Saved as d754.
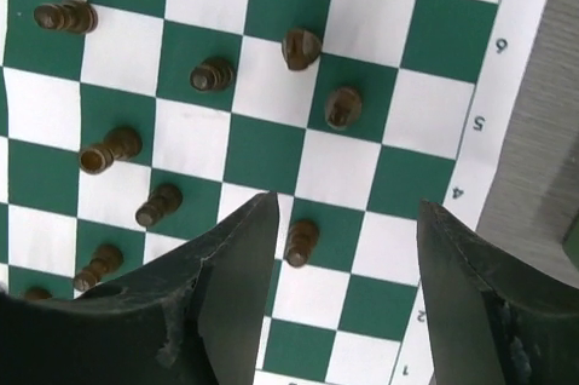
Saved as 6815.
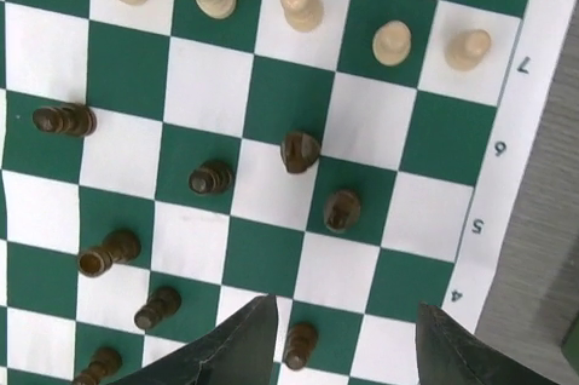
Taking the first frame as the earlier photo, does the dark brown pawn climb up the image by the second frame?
no
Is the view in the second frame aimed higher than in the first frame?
yes
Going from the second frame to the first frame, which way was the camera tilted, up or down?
down
